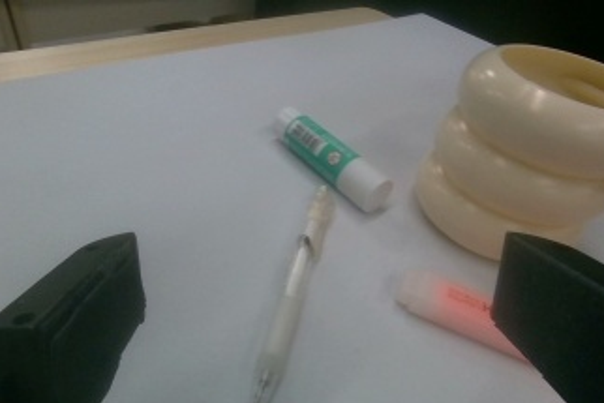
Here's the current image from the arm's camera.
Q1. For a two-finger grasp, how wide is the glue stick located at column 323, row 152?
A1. 0.025 metres

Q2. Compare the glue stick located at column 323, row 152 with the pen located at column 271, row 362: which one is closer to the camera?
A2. The pen

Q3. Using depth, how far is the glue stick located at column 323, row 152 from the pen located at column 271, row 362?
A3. 0.142 metres

